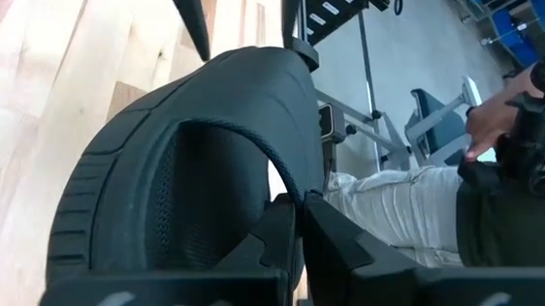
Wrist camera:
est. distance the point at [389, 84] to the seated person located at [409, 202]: 2016 millimeters
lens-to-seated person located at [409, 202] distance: 781 millimeters
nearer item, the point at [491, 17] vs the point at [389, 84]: The point at [389, 84]
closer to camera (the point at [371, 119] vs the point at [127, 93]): The point at [127, 93]
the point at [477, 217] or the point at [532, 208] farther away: The point at [477, 217]
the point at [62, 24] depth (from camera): 268 millimeters
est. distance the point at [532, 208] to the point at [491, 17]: 5292 millimeters
